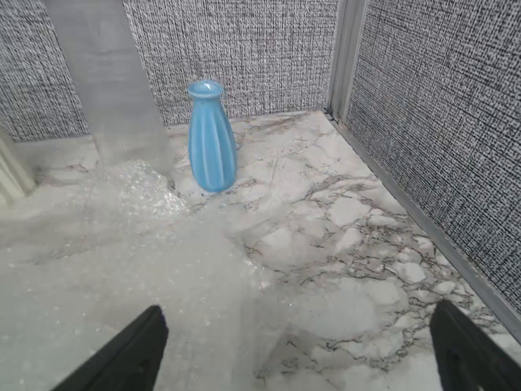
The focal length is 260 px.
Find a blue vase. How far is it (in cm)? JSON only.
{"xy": [213, 159], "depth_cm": 31.5}
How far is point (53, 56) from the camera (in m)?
0.38
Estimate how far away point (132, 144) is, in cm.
32.4
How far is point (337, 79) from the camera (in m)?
0.56
